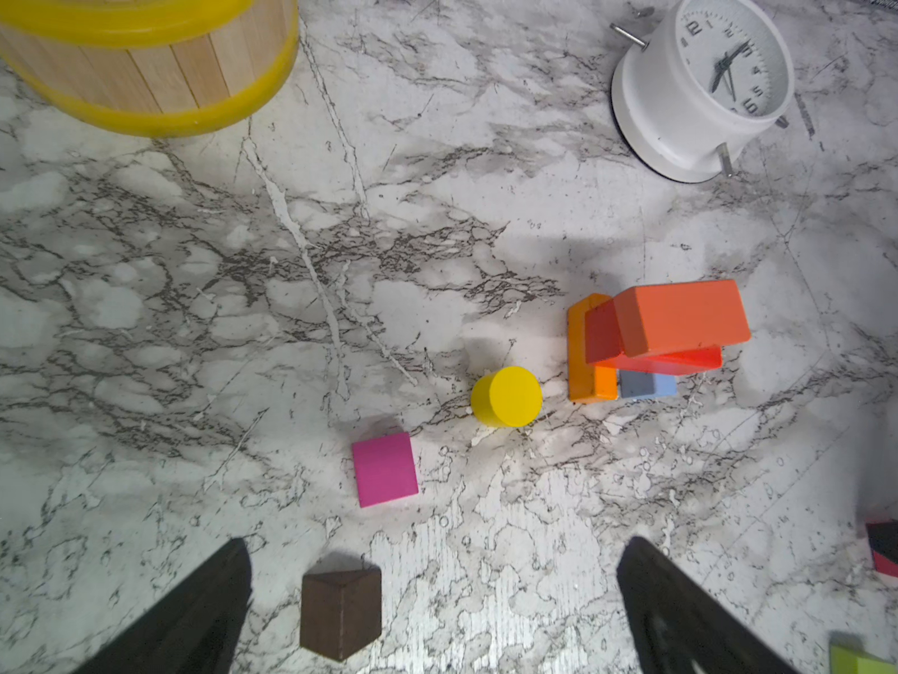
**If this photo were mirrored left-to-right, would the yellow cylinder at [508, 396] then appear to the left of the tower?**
no

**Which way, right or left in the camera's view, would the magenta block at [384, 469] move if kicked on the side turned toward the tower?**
left

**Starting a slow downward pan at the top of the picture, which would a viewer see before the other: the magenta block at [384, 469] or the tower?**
the tower

